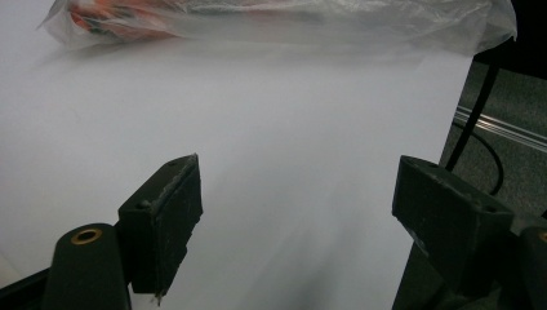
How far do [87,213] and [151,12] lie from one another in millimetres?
195

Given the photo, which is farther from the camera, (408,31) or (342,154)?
(408,31)

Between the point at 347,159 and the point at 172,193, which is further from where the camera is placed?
the point at 347,159

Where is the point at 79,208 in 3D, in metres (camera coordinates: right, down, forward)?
(-0.117, 0.032, 0.167)

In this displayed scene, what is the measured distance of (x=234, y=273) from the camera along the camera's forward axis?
0.473 ft

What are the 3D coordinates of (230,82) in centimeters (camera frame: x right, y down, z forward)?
(-3.7, -6.3, 24.0)

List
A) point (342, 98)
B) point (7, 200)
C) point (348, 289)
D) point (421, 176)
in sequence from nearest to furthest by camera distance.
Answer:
point (421, 176) < point (348, 289) < point (7, 200) < point (342, 98)

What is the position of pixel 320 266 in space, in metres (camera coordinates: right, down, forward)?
(0.025, 0.058, 0.146)

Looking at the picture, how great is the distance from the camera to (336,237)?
15.6 centimetres

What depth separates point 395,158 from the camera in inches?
7.46

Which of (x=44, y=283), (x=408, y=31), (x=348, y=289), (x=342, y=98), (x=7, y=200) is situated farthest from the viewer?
(x=408, y=31)

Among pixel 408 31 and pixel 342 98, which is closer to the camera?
pixel 342 98

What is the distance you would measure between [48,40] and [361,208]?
337mm

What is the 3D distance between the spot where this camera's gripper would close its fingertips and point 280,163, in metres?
0.074

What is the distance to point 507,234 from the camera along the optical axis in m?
0.067

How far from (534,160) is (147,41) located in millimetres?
1301

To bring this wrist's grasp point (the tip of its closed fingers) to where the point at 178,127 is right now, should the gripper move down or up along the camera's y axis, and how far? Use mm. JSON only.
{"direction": "up", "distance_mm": 28}

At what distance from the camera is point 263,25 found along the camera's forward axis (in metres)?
0.281

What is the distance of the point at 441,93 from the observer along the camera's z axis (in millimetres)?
231

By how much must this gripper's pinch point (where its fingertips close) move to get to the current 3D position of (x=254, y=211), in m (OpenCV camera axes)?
(-0.021, 0.026, 0.052)

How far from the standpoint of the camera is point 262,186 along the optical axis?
6.94 inches

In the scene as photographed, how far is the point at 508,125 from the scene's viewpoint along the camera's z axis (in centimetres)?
111.2

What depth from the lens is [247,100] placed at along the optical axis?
0.226 meters

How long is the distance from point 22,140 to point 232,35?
0.196 m

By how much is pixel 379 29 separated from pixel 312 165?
186mm

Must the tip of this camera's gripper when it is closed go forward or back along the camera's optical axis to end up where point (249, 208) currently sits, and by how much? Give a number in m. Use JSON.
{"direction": "forward", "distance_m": 0.053}

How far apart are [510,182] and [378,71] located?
1018 millimetres
